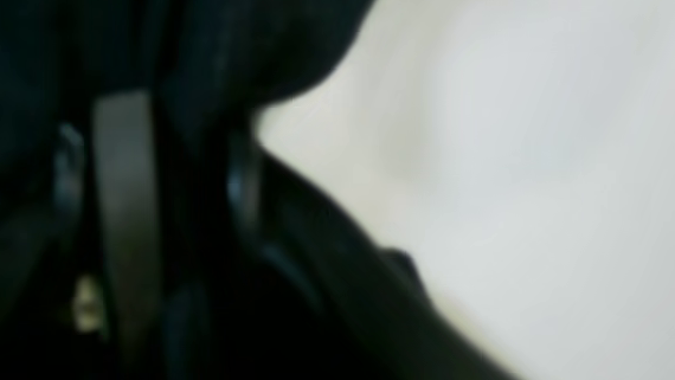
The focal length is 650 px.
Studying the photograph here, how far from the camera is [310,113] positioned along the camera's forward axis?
136mm

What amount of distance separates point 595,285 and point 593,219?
1.5cm

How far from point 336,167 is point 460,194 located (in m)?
0.028

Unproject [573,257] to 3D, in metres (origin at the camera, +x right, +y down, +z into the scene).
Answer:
(0.050, 0.015, 0.160)

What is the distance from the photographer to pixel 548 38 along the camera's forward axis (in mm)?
151

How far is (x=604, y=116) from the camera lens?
0.158m

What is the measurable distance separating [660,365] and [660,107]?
0.060 meters

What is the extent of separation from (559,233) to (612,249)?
0.53 inches

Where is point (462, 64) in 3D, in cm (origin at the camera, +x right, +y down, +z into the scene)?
(2.5, -2.6, 14.6)

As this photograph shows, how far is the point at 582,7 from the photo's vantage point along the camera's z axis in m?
0.153

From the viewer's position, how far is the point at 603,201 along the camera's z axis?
0.161 meters

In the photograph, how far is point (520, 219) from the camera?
6.10 inches

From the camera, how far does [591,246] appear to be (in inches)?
6.35

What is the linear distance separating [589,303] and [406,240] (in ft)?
0.151

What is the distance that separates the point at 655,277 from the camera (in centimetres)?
16.7

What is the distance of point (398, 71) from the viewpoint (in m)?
0.141

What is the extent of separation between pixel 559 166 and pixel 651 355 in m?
0.051

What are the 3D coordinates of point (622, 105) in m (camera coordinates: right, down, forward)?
(0.059, -0.018, 0.159)
